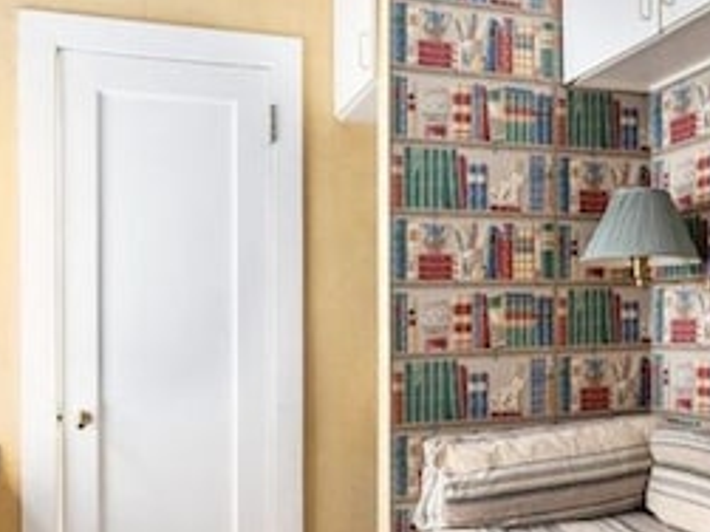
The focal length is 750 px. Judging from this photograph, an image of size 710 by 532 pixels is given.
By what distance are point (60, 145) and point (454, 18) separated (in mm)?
1286

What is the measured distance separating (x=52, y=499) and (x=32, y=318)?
0.57 m

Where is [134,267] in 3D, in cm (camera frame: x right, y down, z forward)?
(-71, 1, 251)

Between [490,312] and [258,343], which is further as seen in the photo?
[258,343]

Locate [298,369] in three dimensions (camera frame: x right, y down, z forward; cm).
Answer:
(-19, 37, 262)

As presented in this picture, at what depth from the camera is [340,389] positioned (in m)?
2.71

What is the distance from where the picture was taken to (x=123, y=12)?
2562mm

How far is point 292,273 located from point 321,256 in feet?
0.44

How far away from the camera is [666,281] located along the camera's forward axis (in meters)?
2.26

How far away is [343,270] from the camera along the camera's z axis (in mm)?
2720

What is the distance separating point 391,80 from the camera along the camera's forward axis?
2174mm

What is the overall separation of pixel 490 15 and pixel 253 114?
0.87 m

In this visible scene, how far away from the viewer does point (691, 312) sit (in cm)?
215

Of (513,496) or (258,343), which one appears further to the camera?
(258,343)

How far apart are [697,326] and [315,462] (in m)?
1.36

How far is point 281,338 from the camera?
2.61 metres

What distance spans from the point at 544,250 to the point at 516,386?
0.42 meters

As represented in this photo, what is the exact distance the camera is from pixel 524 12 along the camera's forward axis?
2.29 metres

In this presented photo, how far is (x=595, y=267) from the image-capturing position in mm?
2306

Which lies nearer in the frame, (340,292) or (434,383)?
(434,383)

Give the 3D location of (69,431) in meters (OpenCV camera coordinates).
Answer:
(-0.90, 0.53, 2.42)
